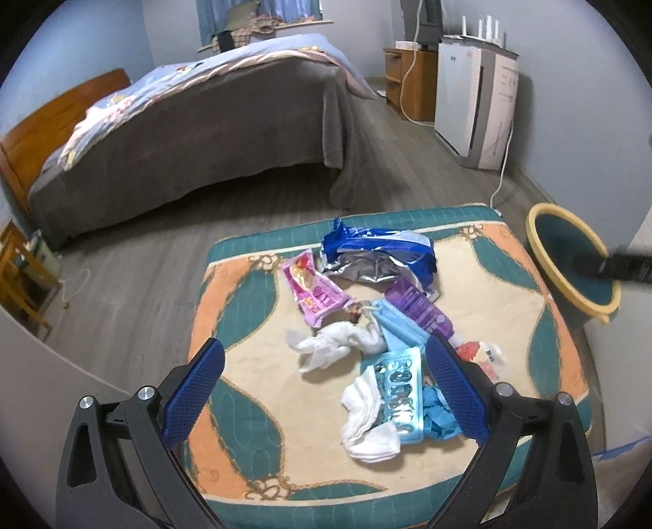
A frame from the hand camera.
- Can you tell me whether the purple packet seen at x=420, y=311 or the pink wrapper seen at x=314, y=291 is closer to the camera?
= purple packet
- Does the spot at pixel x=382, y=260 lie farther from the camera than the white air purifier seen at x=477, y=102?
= Nope.
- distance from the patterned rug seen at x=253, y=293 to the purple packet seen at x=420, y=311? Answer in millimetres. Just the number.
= 216
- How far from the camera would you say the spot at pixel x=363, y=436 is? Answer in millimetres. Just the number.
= 191
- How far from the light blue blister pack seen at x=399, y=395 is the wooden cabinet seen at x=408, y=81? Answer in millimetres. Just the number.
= 1639
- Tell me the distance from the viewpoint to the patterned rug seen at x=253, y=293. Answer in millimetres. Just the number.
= 332
